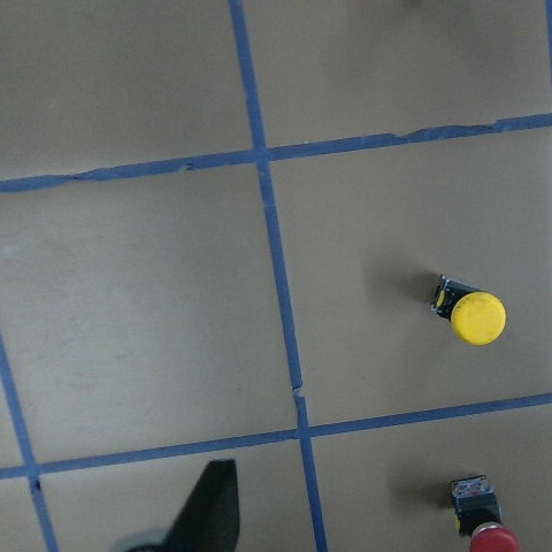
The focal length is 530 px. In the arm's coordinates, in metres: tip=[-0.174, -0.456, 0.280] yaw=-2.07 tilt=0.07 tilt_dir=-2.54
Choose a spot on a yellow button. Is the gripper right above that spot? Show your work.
Yellow button: at (477, 315)
Spot straight below the gripper: (352, 301)
Error right in the image: about 0.083 m
Error up in the image: about 0.002 m
Image right, in the arm's axes = (cos(yaw), sin(yaw)) = (cos(-2.07), sin(-2.07)) = (-0.479, -0.878)
Image up, in the arm's axes = (-sin(yaw), cos(yaw)) = (0.878, -0.479)
Move = error right * image right + error up * image up = 0.083 * (-0.479, -0.878) + 0.002 * (0.878, -0.479) = (-0.038, -0.074) m
New position = tip + move = (-0.174, -0.456) + (-0.038, -0.074) = (-0.212, -0.530) m
Distance to move = sqrt((-0.038)^2 + (-0.074)^2) = 0.083 m
Lined up (within 0.02 m)? 0.083 >= 0.02, so no
